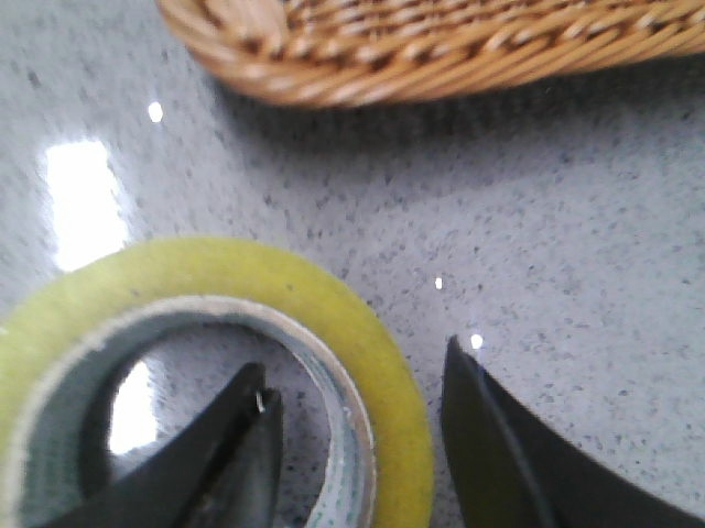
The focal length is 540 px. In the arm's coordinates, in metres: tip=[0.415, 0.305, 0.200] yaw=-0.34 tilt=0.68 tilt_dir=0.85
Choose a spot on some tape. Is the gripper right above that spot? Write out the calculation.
Tape: pixel (258, 283)
Spot straight below the gripper: (341, 400)
Offset right in the image ≈ -0.021 m
Offset up in the image ≈ 0.027 m
Image right, in the arm's axes = (cos(yaw), sin(yaw)) = (cos(-0.34), sin(-0.34)) = (0.943, -0.333)
Image up, in the arm's axes = (-sin(yaw), cos(yaw)) = (0.333, 0.943)
Move = offset right × image right + offset up × image up = -0.021 × (0.943, -0.333) + 0.027 × (0.333, 0.943) = (-0.011, 0.032) m
New position = tip + move = (0.415, 0.305) + (-0.011, 0.032) = (0.404, 0.337) m
Length of the move = √((-0.011)² + 0.032²) = 0.034 m
Lined up (within 0.02 m)? 0.034 ≥ 0.02, so no
